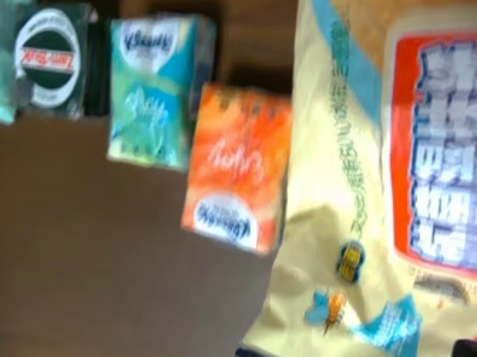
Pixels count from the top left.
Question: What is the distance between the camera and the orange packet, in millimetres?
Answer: I'd say 210 millimetres.

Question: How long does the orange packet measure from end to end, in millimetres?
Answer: It comes to about 70 millimetres.

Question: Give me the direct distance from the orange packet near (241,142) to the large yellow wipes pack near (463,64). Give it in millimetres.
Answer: They're about 93 millimetres apart.

